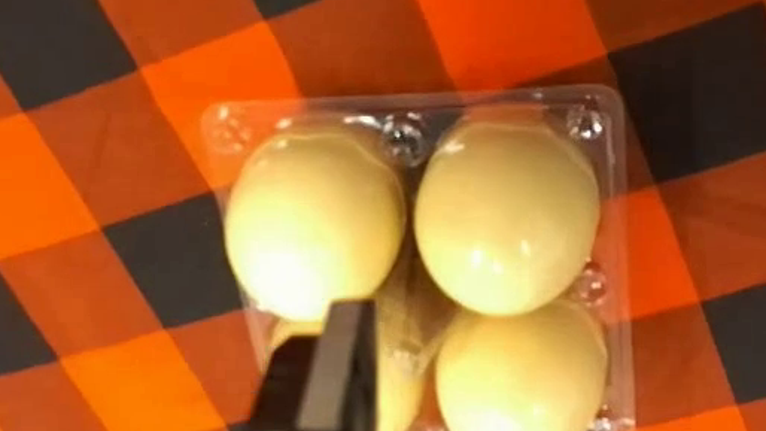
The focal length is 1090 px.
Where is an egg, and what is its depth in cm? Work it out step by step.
Pixel: (507, 190)
Edges: (506, 115), (506, 313)
Span in the image = 313 - 115 = 198 px
True span ~ 4.8 cm
Depth = focal length * true span / span in the image = 1090 * 4.8 / 198 = 26.4 cm
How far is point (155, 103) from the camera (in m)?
0.308
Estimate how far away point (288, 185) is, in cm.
25.8
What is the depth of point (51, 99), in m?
0.312
